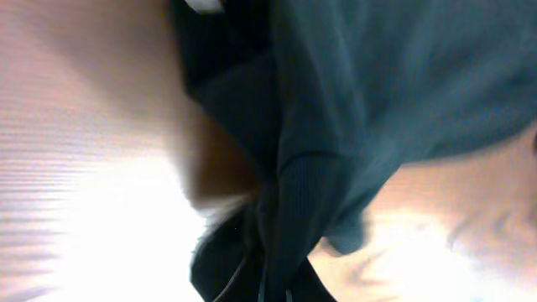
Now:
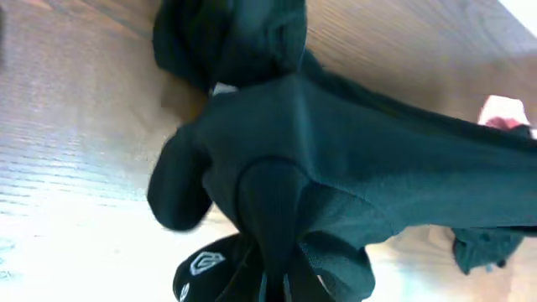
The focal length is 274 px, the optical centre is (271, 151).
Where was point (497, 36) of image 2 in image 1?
out of view
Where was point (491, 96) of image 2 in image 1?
out of view
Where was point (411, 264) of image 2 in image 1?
[477, 269]
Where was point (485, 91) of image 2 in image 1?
out of view
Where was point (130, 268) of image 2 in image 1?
out of view
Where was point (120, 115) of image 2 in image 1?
out of view
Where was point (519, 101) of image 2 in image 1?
out of view
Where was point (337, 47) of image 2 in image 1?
out of view
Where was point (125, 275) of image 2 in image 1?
out of view
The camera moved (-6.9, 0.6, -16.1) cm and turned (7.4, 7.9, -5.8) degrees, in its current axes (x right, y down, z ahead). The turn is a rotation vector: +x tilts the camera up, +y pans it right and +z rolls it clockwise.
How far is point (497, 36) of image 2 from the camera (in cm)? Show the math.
In image 1: out of view, so can't triangulate
Depth ≈ 62.6 cm
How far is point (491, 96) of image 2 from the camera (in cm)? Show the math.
In image 1: out of view, so can't triangulate
Depth ≈ 62.5 cm
